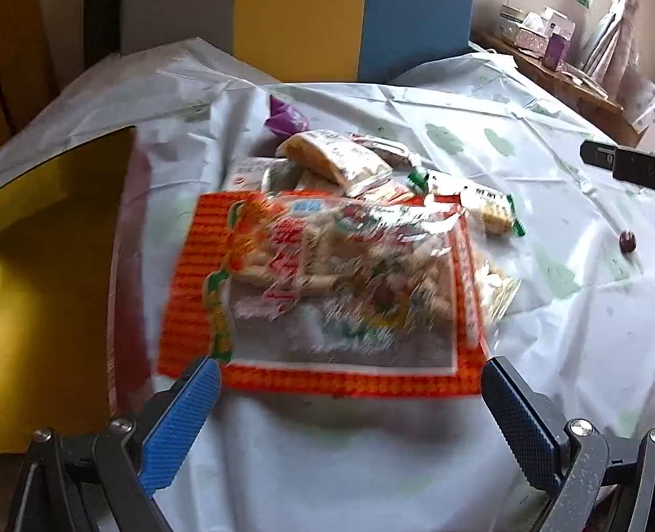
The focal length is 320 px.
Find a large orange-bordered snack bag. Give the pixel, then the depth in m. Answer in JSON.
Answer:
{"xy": [332, 291], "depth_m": 0.181}

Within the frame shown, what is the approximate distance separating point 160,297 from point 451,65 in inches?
38.68

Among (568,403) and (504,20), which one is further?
(504,20)

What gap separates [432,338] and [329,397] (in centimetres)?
6.6

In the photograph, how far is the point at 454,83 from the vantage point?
2.510 ft

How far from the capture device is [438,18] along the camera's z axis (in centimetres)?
73.2

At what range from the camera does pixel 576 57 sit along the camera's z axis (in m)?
0.998

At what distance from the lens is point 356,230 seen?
0.635 ft

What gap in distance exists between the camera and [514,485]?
133 mm

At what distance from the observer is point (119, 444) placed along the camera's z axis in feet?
0.192

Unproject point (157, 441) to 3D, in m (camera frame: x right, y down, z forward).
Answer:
(-0.045, 0.045, 0.066)

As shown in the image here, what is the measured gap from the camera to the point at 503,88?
2.168 ft

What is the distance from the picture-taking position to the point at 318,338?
0.170 metres

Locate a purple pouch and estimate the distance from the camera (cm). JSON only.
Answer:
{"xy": [286, 116], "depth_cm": 28.1}

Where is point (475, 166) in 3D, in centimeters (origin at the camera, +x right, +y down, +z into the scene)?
(16.7, -11.4, 32.6)

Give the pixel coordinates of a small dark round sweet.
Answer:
(628,241)

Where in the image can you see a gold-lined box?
(23, 296)

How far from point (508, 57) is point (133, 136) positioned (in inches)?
41.17

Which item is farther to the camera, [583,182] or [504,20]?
[504,20]

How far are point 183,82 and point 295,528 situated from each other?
587 millimetres

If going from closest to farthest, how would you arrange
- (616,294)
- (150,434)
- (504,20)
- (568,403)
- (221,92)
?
(150,434), (568,403), (616,294), (221,92), (504,20)
